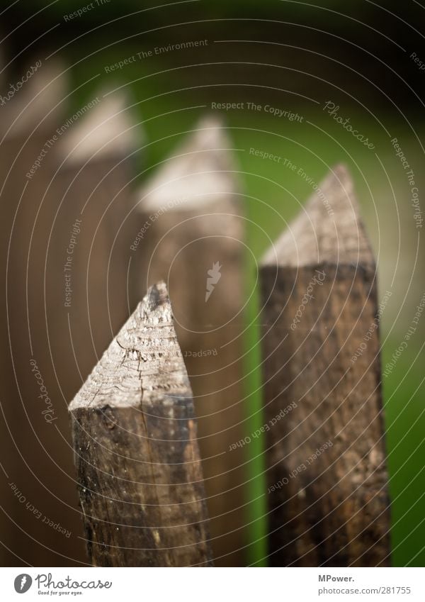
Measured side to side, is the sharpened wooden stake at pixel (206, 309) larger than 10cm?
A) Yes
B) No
B
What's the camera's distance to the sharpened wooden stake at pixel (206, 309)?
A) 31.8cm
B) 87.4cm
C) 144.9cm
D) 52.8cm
D
